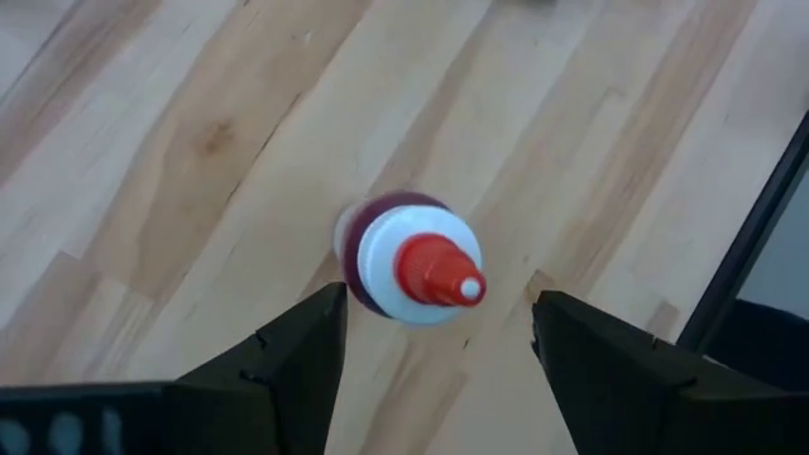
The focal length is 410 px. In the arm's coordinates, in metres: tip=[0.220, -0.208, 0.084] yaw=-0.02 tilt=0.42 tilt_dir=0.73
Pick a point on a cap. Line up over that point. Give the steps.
Cap: at (439, 277)
Where the gripper would land: (375, 263)
Error right in the image ≈ -0.012 m (measured parallel to the ground, though from here the point appears right of the landing spot)
Error up in the image ≈ 0.013 m (measured parallel to the ground, though from here the point appears below the landing spot)
Image right, in the arm's axes = (cos(yaw), sin(yaw)) = (cos(-0.02), sin(-0.02)) = (1.000, -0.020)
Image up, in the arm's axes = (-sin(yaw), cos(yaw)) = (0.020, 1.000)
Move = error right × image right + error up × image up = -0.012 × (1.000, -0.020) + 0.013 × (0.020, 1.000) = (-0.012, 0.013) m
Target = tip + move = (0.220, -0.208) + (-0.012, 0.013) = (0.208, -0.195) m
Distance to move = √((-0.012)² + 0.013²) = 0.018 m
Lined up before the move (within 0.02 m)? 0.018 < 0.02, so yes
